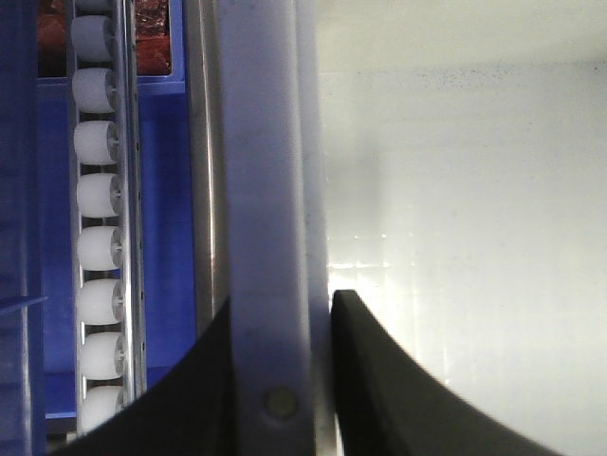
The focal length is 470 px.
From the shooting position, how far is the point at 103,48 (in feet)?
1.086

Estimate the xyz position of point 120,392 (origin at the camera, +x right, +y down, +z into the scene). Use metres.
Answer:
(-0.112, 0.123, 0.311)

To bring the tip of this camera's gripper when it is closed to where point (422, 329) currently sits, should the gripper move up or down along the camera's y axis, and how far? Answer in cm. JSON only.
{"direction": "down", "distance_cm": 4.7}

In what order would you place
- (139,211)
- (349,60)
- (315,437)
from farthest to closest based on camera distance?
1. (139,211)
2. (349,60)
3. (315,437)

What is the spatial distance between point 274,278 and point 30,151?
0.256 metres

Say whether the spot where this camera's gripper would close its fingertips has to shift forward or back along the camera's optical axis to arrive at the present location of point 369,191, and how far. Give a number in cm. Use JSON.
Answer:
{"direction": "forward", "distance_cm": 18.2}

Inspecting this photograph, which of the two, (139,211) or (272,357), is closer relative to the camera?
(272,357)

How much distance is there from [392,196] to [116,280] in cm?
19.2

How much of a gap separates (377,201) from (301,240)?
0.714ft

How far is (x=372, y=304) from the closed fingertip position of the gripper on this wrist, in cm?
18.5

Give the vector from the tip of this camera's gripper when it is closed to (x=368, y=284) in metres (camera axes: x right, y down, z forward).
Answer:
(0.049, 0.019, 0.176)

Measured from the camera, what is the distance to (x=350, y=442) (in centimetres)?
9.5

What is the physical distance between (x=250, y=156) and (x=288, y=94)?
0.015m

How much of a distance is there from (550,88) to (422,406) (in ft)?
0.990

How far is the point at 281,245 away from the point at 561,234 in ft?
0.917

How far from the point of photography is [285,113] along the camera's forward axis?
3.64 inches

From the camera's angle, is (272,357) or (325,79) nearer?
(272,357)

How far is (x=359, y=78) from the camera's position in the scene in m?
0.297

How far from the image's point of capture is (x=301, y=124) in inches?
3.75

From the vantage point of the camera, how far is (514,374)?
0.981ft

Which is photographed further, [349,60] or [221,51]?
[349,60]

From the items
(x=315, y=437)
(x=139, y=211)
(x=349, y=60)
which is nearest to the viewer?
(x=315, y=437)

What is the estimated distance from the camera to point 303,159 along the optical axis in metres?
0.095

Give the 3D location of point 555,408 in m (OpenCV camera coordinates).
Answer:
(0.168, 0.128, 0.298)

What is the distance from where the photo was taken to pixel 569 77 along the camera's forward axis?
30.9cm

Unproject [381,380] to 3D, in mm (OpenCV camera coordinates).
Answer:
(15, 29, 78)

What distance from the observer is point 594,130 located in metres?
0.308
